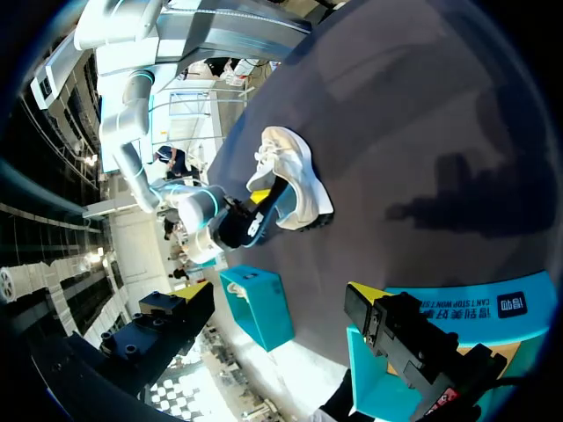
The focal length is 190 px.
- Of the insole near x=274, y=191 and the dark table near x=423, y=113, which lies nearer to the camera?
Options: the dark table | the insole
- the dark table
- Please determine how far apart the white shoe near x=289, y=170 and the insole near x=274, y=191 are.
Options: 148mm | 89mm | 54mm
- 54mm
- The white shoe near x=289, y=170 closer than the point at x=278, y=354?
Options: Yes | No
- Yes
- Need to know the nearer one: the point at x=288, y=235 or the point at x=171, y=134.
Options: the point at x=171, y=134 | the point at x=288, y=235
- the point at x=288, y=235
- Depth of the point at x=330, y=76 from the viewer?
Options: 318mm | 176mm | 98mm
- 318mm
- What distance separates the point at x=321, y=302 from the camera?
Options: 485mm | 232mm | 1010mm
- 485mm
- Give the depth of the point at x=148, y=263 relative to the camera.
Options: 3761mm | 8557mm | 5673mm
- 5673mm
